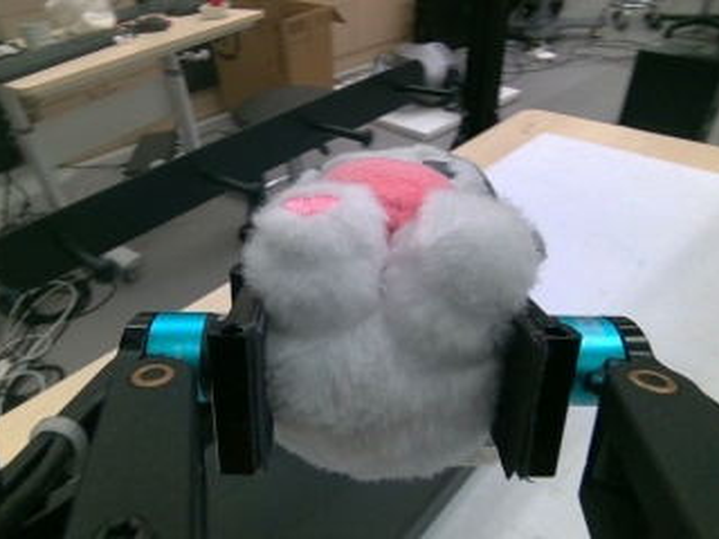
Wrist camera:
Q1. what depth is point (232, 396) at
Answer in m.
A1. Roughly 0.076 meters.

Q2. How far back from the lens is point (648, 252) in m?
A2. Roughly 0.452 meters.

Q3. Would you say point (675, 30) or point (695, 322) is farther from the camera?
A3. Point (675, 30).

Q4. Point (73, 95) further away than point (122, 364)? (yes/no)
A4. Yes.

Q5. Along the viewing direction, how far away is point (324, 385) in m?
A5. Roughly 0.081 meters.

